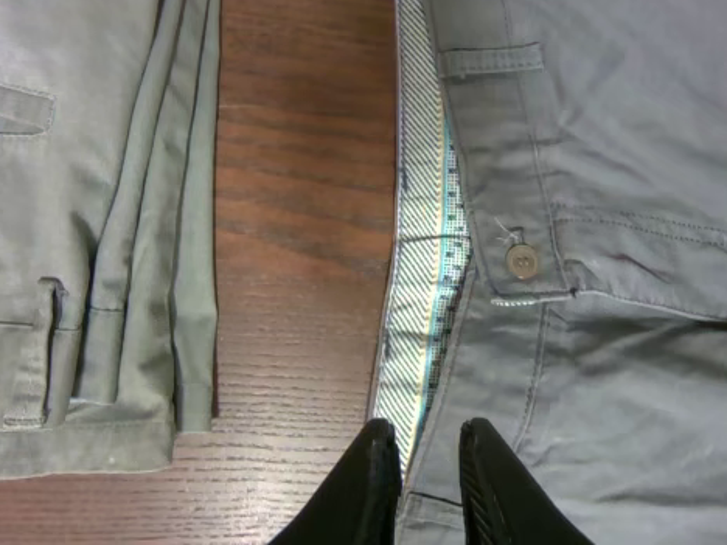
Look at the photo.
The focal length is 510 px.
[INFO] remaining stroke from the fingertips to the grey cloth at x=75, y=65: 4.8 inches
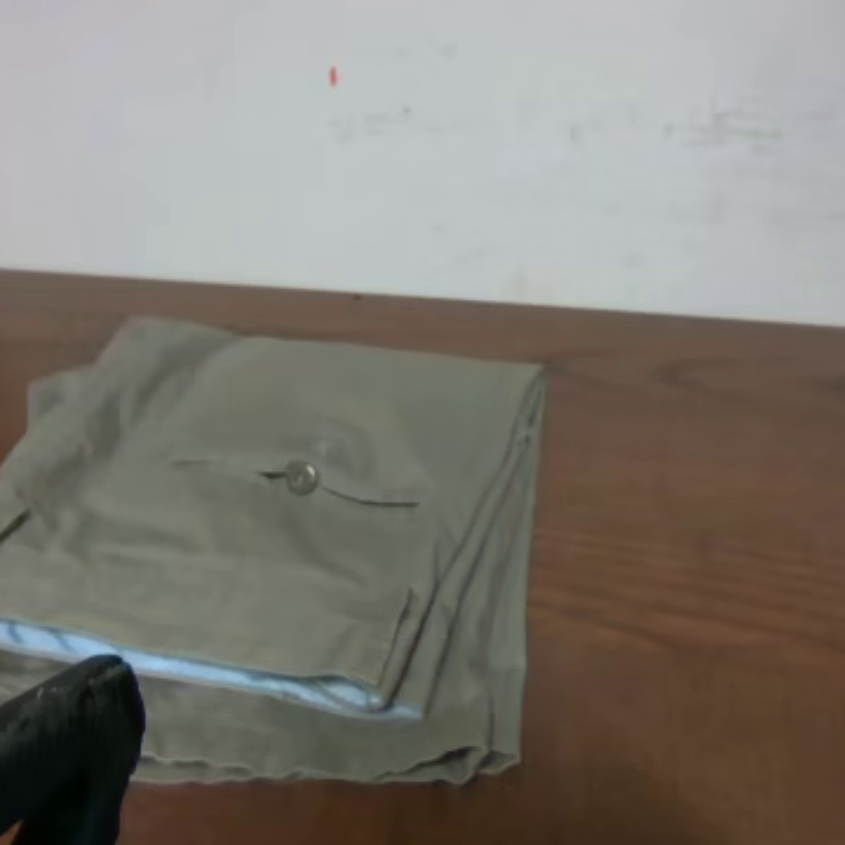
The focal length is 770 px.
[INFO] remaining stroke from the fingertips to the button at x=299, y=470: 9.9 inches
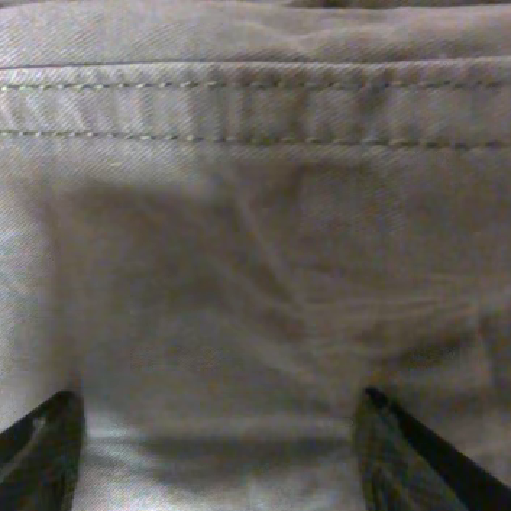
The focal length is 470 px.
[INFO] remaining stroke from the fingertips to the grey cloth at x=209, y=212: 0.4 inches
